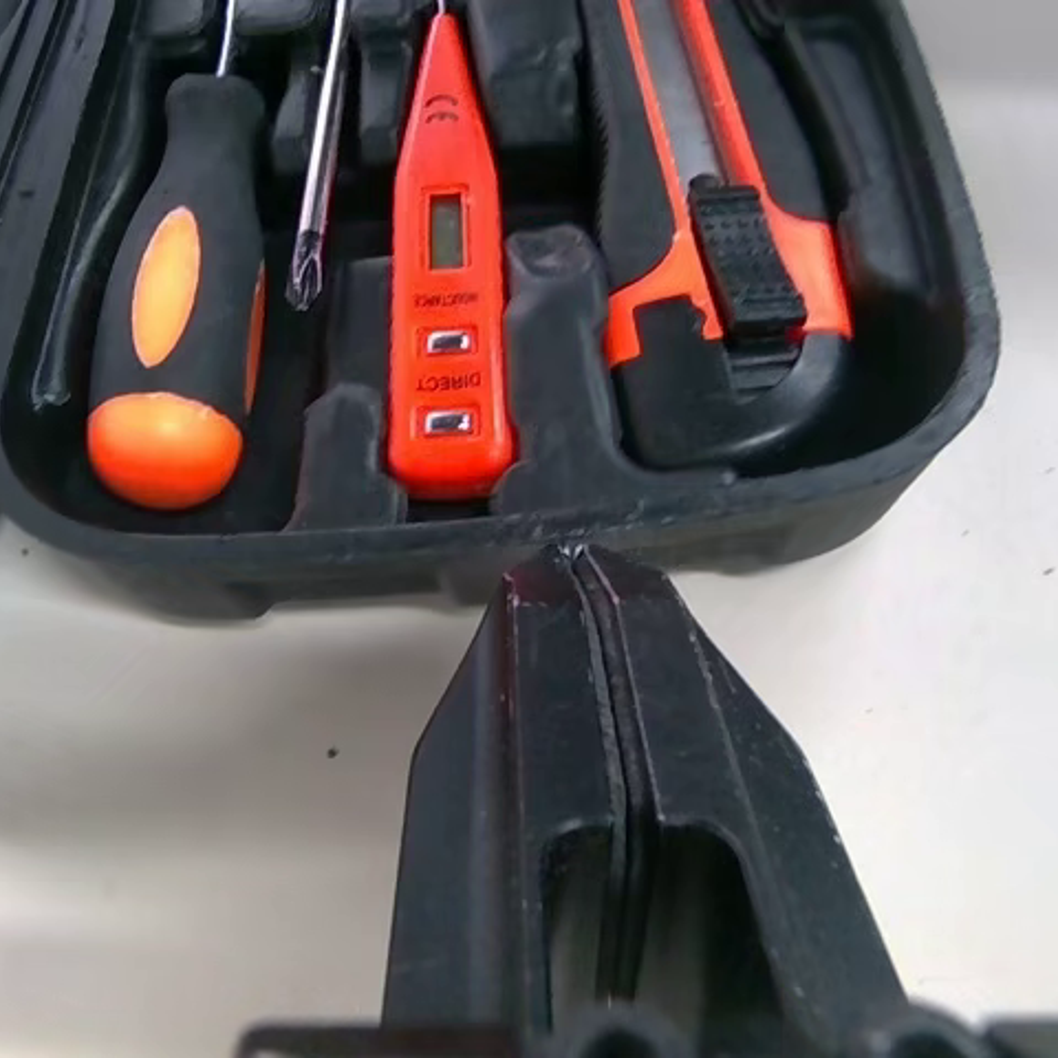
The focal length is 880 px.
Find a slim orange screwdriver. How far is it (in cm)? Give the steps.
Position in the image: (177, 351)
Opposite edges: (123, 245), (262, 264)
Size in the image = sqrt((262 - 123)^2 + (264 - 245)^2) = 140 px
Real size: about 2.2 cm
Distance from the camera = focal length * real size / size in the image = 880 * 2.2 / 140 = 13.8 cm
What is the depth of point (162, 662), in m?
0.128
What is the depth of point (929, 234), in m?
0.128
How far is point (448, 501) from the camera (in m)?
0.127
